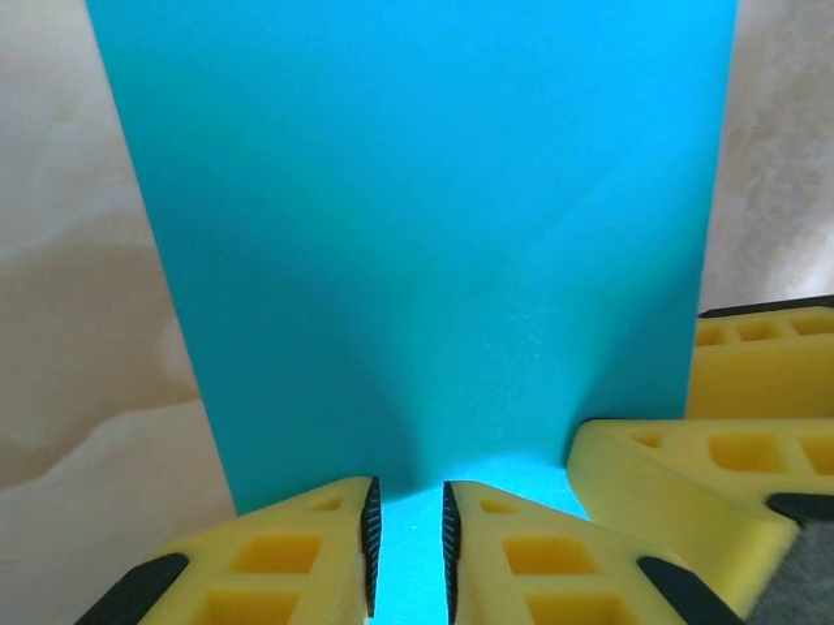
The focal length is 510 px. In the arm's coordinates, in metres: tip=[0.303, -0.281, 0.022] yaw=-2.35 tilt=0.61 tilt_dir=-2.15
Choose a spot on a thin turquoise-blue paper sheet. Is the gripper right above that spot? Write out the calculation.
Thin turquoise-blue paper sheet: at (430, 208)
Spot straight below the gripper: (400, 491)
Error right in the image: about 0.005 m
Error up in the image: about 0.052 m
Image right, in the arm's axes = (cos(yaw), sin(yaw)) = (cos(-2.35), sin(-2.35)) = (-0.703, -0.711)
Image up, in the arm's axes = (-sin(yaw), cos(yaw)) = (0.711, -0.703)
Move = error right * image right + error up * image up = 0.005 * (-0.703, -0.711) + 0.052 * (0.711, -0.703) = (0.033, -0.040) m
Goal = tip + move = (0.303, -0.281) + (0.033, -0.040) = (0.336, -0.321) m
Length of the move = sqrt(0.033^2 + (-0.040)^2) = 0.052 m
Lined up (within 0.02 m)? 0.052 >= 0.02, so no
